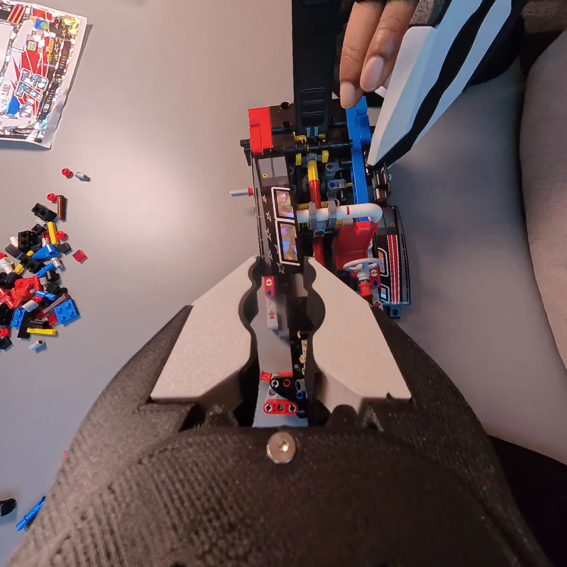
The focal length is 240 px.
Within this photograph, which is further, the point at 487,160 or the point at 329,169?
the point at 487,160

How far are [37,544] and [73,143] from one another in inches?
12.79

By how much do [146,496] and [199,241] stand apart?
0.197 m

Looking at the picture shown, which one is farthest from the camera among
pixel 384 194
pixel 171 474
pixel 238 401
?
pixel 384 194

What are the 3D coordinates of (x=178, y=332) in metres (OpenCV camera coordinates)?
(-0.036, 0.017, 0.082)

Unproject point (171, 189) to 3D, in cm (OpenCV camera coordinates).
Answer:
(-10.7, -8.9, 22.9)

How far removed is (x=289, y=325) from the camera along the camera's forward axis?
0.163m

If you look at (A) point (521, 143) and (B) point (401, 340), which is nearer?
(B) point (401, 340)

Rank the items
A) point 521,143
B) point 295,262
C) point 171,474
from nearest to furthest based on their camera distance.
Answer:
point 171,474
point 295,262
point 521,143

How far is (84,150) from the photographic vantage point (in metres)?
0.242

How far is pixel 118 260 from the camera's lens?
219 millimetres

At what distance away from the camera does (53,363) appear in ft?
0.669

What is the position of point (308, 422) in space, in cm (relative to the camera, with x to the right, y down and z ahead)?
(1.7, 9.6, 16.7)

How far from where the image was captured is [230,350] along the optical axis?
0.251 feet

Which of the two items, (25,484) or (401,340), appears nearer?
(401,340)

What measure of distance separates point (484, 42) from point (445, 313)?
173mm

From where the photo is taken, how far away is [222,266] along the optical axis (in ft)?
0.698

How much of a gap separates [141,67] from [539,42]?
15.72 inches

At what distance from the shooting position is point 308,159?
0.172m

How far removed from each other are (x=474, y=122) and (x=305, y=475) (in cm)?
31.0

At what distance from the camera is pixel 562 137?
0.163 metres

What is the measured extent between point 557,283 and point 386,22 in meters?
0.201

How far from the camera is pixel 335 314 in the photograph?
0.299 ft
